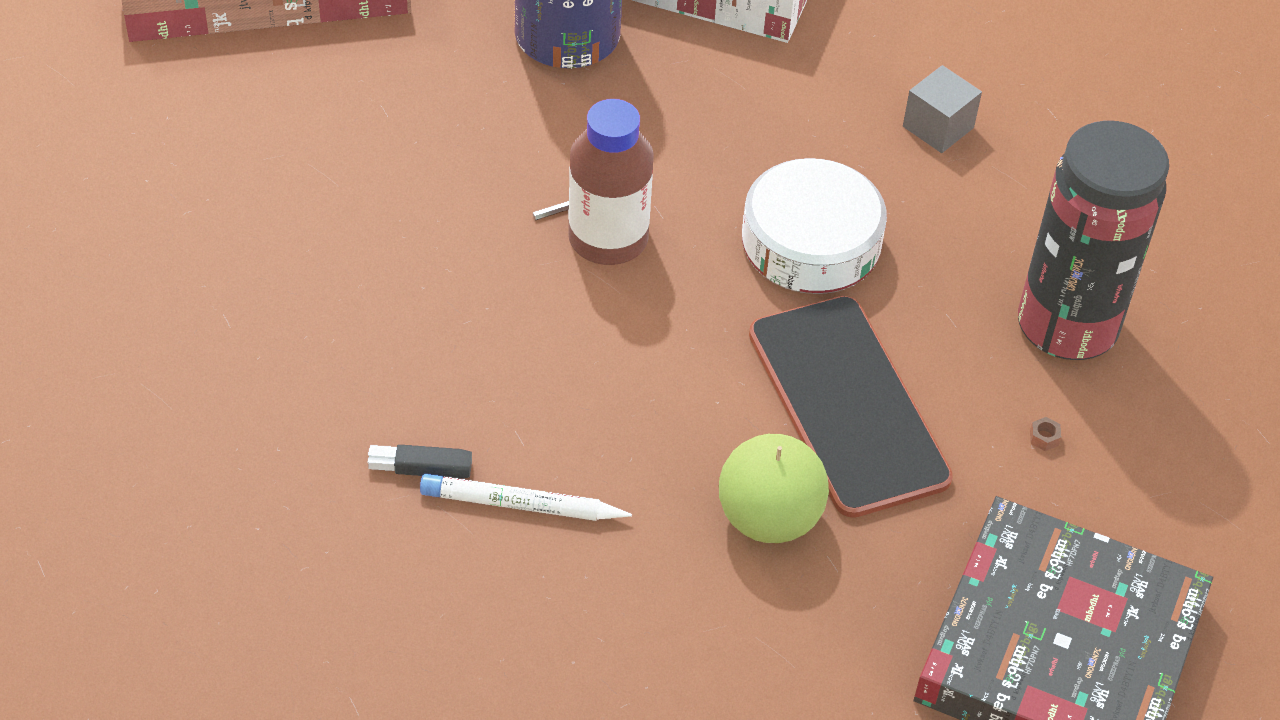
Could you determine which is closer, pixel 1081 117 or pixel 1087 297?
pixel 1087 297

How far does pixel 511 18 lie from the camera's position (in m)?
1.498

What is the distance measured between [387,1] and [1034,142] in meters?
0.428

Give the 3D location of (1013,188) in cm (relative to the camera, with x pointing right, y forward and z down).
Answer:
(23.3, 142.3, -10.7)

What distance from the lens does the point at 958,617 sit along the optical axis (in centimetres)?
119.6

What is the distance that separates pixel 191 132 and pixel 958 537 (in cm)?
54.2

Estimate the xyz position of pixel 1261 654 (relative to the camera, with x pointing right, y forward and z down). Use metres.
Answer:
(0.333, 1.221, 0.158)

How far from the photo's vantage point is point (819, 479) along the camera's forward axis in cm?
122.4

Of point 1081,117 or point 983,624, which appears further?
point 1081,117

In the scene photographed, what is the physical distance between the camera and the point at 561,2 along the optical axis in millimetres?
1419

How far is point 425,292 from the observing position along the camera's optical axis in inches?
53.23

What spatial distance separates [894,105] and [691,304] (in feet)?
0.707

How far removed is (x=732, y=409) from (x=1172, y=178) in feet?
1.116

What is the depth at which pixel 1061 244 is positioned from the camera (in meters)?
1.268

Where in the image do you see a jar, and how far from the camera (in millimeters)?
[1093,239], 1250 millimeters

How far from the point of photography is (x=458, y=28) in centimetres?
149.1

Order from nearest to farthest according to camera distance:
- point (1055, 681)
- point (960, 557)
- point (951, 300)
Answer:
1. point (1055, 681)
2. point (960, 557)
3. point (951, 300)

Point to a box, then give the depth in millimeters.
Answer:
(1061, 626), 1195 millimeters

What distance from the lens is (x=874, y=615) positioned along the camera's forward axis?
1.226 meters
